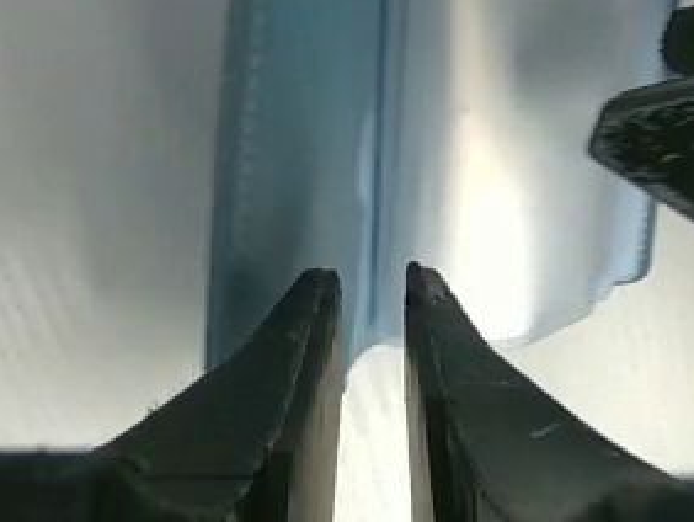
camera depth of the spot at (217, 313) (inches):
7.6
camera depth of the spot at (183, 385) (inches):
8.0
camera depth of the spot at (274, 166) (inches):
7.3
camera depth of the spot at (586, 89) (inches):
8.2
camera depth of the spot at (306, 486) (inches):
3.4
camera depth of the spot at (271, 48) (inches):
7.0
